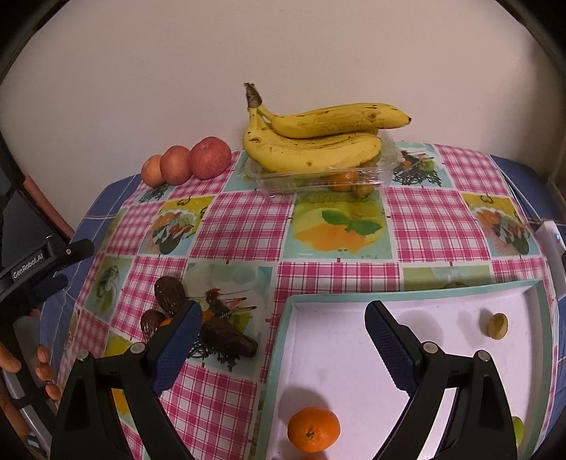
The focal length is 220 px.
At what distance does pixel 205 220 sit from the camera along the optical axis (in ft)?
0.97

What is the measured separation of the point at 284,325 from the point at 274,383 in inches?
1.94

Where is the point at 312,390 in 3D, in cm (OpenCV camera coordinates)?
(2.6, 12.2, 14.9)

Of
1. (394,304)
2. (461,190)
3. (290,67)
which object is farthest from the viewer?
(290,67)

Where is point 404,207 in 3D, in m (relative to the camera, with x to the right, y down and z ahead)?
(0.149, -0.043, 0.232)

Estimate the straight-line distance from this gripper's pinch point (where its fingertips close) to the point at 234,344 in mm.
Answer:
80

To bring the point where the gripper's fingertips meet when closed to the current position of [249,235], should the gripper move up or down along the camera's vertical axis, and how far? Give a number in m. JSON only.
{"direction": "up", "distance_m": 0.045}

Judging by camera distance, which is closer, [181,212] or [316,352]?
[316,352]

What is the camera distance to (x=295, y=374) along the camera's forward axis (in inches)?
6.33

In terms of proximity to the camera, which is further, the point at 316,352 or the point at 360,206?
the point at 360,206

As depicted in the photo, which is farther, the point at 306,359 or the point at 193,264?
the point at 193,264

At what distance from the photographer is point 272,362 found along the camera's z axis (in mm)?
150

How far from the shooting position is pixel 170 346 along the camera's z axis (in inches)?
2.80

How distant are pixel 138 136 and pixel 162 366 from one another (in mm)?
561

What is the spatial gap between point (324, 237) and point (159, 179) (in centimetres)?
37.0

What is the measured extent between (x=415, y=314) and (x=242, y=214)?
23.6 centimetres

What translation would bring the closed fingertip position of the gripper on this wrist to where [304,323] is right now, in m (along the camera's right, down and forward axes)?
(0.019, 0.035, 0.055)

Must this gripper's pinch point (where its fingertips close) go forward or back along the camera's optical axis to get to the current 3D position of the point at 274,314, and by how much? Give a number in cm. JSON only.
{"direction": "forward", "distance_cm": 7.2}

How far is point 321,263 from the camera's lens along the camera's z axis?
214 millimetres

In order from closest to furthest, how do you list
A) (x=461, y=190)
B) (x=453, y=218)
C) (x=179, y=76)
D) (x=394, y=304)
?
(x=394, y=304)
(x=453, y=218)
(x=461, y=190)
(x=179, y=76)

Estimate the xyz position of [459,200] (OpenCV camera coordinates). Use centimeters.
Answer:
(24.5, -5.9, 22.0)

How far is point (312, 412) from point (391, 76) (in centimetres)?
42.5

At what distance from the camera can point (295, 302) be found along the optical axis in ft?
0.59

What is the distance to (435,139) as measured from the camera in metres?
0.29

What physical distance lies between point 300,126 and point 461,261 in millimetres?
241

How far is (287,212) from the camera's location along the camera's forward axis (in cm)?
26.9

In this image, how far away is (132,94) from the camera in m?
0.31
